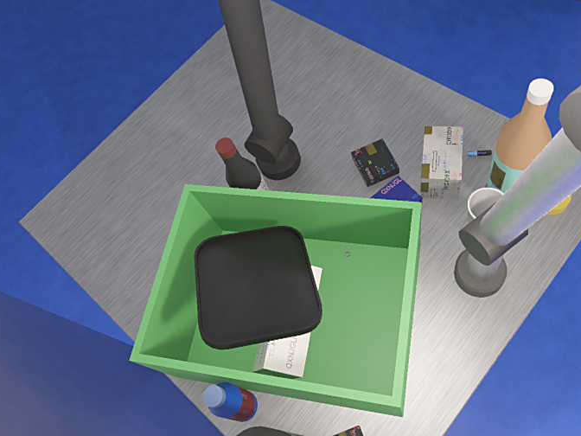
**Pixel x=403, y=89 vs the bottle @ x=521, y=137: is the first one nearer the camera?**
nope

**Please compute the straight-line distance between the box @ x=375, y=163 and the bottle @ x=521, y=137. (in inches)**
12

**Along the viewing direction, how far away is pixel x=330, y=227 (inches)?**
35

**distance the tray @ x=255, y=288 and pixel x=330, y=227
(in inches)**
7

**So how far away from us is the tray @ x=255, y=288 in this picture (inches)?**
32

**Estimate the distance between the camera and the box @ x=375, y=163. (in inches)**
39

